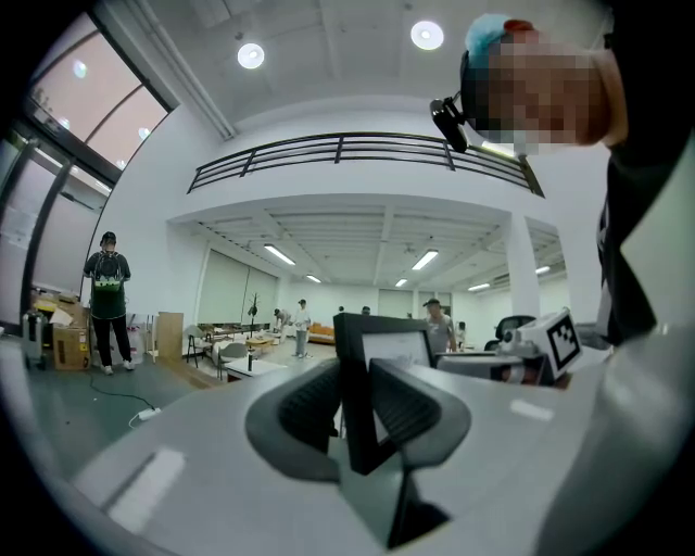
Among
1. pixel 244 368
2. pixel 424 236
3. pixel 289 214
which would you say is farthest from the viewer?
pixel 424 236

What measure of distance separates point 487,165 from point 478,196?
1013 mm

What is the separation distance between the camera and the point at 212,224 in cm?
269.6

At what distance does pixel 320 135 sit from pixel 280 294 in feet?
17.577

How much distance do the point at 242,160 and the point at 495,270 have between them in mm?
7120

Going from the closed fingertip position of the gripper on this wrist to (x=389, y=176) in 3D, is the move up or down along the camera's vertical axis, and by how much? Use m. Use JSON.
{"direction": "up", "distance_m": 1.166}

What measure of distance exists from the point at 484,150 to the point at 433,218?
59.98 inches

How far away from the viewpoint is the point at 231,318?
159.29 inches

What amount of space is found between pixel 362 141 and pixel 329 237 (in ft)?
5.932

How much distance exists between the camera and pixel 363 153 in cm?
191.8

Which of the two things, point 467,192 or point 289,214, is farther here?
point 289,214

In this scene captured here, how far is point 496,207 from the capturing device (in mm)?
1447

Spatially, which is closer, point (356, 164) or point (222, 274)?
point (356, 164)

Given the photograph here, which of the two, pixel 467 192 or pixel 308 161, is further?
pixel 308 161

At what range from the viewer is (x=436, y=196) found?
1.507 metres

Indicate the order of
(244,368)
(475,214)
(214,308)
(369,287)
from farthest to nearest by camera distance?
1. (369,287)
2. (214,308)
3. (475,214)
4. (244,368)

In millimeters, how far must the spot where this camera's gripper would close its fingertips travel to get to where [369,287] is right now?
6437

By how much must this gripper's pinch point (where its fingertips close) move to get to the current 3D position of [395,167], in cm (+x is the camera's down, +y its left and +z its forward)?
(-130.6, -47.0, 149.8)

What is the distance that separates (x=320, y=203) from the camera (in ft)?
5.825

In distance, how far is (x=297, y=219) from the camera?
260.3cm

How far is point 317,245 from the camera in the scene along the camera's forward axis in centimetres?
370.0

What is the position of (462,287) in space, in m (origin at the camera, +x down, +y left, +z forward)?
(0.350, -4.386, 5.897)

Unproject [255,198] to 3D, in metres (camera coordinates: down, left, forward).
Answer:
(-0.976, 1.182, 1.692)

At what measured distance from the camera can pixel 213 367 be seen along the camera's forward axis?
2.428 meters

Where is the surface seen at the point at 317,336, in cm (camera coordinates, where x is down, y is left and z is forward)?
(235.2, 145.6, 637.3)

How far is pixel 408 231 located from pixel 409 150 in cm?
132.6

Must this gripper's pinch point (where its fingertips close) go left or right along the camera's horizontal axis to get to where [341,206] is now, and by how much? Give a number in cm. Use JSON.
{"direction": "left", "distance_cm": 17.6}
